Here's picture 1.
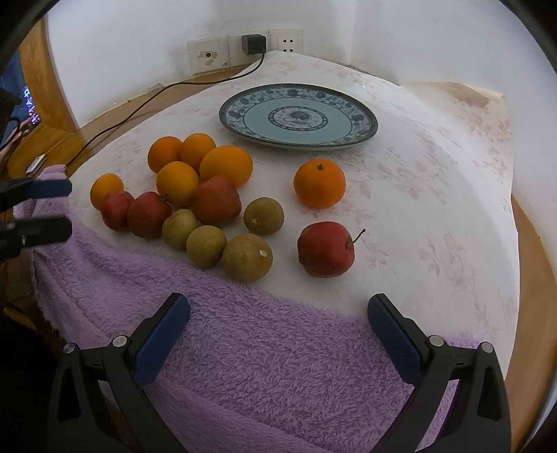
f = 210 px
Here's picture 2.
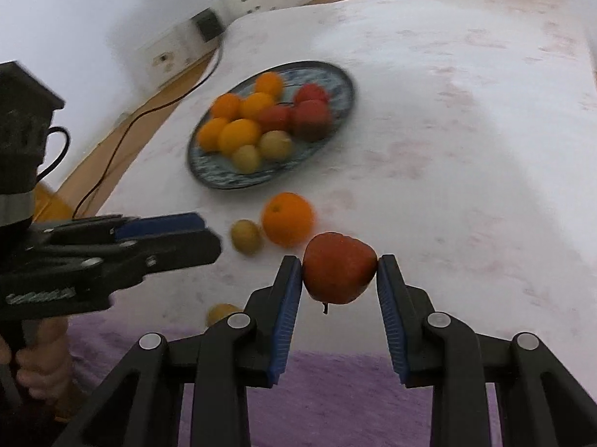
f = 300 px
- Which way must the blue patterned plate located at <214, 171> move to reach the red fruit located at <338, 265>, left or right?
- right
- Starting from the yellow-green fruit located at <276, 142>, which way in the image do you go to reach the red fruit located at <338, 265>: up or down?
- down
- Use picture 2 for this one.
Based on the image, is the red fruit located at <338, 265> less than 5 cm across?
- yes
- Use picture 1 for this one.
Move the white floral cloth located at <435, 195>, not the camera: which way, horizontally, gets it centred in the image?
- left
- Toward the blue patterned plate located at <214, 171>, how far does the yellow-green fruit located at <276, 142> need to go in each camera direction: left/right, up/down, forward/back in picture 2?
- left 6.6 cm, down 2.0 cm, forward 2.9 cm
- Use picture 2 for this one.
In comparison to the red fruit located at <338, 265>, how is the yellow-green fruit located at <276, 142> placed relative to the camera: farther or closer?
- farther
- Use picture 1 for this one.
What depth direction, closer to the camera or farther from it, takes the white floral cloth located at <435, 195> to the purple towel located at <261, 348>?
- closer
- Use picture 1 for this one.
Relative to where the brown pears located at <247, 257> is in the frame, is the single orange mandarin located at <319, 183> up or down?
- up
